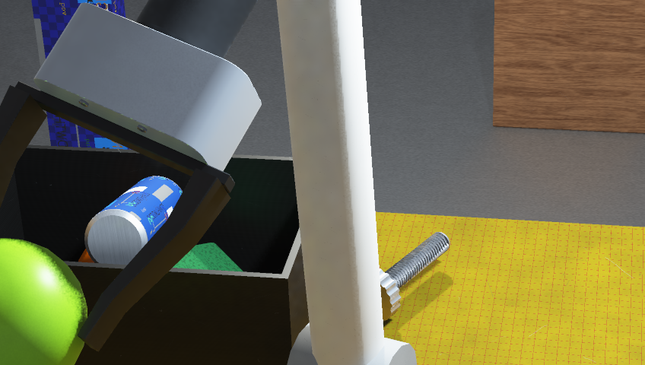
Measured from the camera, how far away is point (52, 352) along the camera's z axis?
715 millimetres

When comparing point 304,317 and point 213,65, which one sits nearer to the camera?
point 213,65

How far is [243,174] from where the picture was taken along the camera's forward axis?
1.402 metres

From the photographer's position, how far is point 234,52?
4131mm

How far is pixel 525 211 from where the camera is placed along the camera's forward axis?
3.327 metres

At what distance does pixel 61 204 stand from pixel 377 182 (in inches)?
80.58

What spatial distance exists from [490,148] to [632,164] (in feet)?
1.046

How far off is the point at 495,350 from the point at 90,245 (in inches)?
13.69

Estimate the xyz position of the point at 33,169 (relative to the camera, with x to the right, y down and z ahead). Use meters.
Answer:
(-0.263, -0.011, 1.439)

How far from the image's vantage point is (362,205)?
3.394 ft

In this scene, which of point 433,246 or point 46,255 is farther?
point 433,246

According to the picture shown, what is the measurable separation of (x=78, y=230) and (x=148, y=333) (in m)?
0.231

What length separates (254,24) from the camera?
4290 mm

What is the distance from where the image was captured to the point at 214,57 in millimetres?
750

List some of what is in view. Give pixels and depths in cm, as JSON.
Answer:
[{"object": "can", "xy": [131, 220], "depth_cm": 126.9}]

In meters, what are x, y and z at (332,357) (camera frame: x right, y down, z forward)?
(0.007, 0.121, 1.096)

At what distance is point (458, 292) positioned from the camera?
141.0 centimetres

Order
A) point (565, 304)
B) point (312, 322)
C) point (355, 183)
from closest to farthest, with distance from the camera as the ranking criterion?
point (355, 183) → point (312, 322) → point (565, 304)
